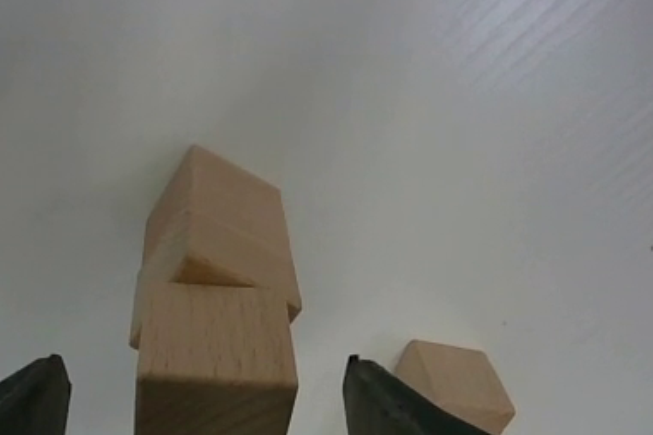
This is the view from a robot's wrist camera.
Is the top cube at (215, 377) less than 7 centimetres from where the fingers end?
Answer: yep
